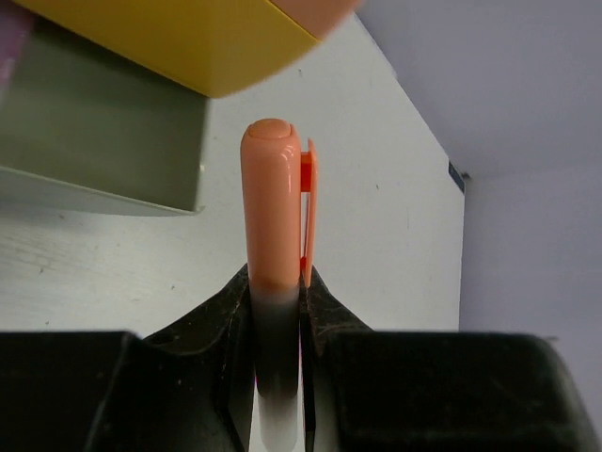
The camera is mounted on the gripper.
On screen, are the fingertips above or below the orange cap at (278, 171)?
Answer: Below
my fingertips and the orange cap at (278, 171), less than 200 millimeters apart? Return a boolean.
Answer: True
